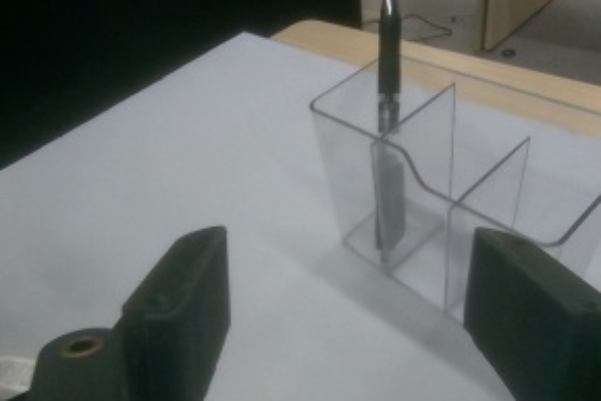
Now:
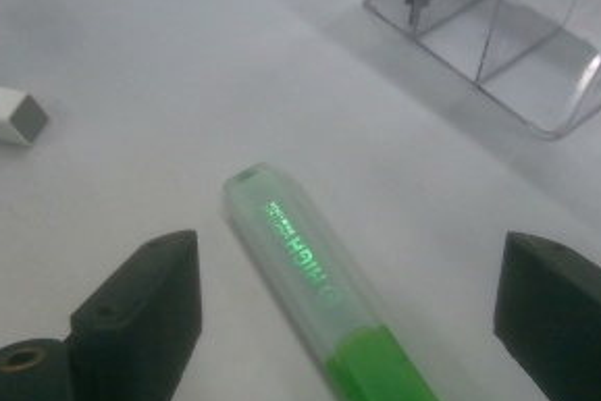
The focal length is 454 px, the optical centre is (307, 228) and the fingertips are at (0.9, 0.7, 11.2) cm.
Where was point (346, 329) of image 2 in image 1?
out of view
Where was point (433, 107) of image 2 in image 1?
[413, 336]
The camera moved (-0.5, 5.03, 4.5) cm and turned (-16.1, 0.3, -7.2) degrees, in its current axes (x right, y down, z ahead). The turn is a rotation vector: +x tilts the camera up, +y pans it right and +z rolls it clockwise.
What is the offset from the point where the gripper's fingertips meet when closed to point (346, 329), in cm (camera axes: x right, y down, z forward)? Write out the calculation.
In image 1: out of view, so can't triangulate
Estimated depth ≈ 14.5 cm
Right of the camera = (x − centre x) × depth / focal length = (346 − 307) × 14.5 / 454 = 1.2 cm
Down from the camera = (y − centre y) × depth / focal length = (329 − 228) × 14.5 / 454 = 3.2 cm
Offset = (right, down, depth) − fingertips = (1.2, 3.2, 14.5) − (0.9, 0.7, 11.2) = (0.3, 2.5, 3.3) cm
Between the fingers? no
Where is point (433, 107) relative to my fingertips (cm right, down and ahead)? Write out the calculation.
In image 1: (413, 336)
Lens distortion: small
With the camera's turn undone = (413, 336) rotated by (16.1, -0.3, 7.2) degrees = (401, 219)
Disparity in y = 219 − 107 = 112 px
Pixels from centre = 219 − 228 = -9 px
Depth = (focal length × move down − pixels from centre × move ahead) / disparity = (454 × 5.03 − (-9) × 4.5) / 112 = (2283.62 − (-40.5)) / 112 = 2324.12 / 112 = 20.8 cm
Right of the camera = (x − centre x) × depth / focal length = (433 − 307) × 20.8 / 454 = 5.8 cm
Down from the camera = (y − centre y) × depth / focal length = (107 − 228) × 20.8 / 454 = -5.5 cm
Offset = (right, down, depth) − fingertips = (5.8, -5.5, 20.8) − (0.9, 0.7, 11.2) = (4.9, -6.2, 9.6) cm
Between the fingers? no
